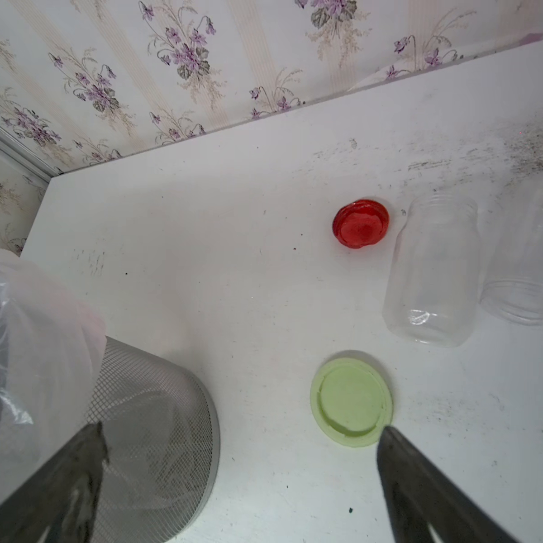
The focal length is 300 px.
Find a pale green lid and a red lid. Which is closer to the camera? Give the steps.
Pale green lid: at (350, 394), depth ~ 31.8 cm
Red lid: at (362, 219), depth ~ 38.5 cm
Comparison: 31.8 < 38.5
Closer to the camera: pale green lid
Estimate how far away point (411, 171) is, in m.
0.39
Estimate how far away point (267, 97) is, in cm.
54.8
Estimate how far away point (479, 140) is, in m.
0.36
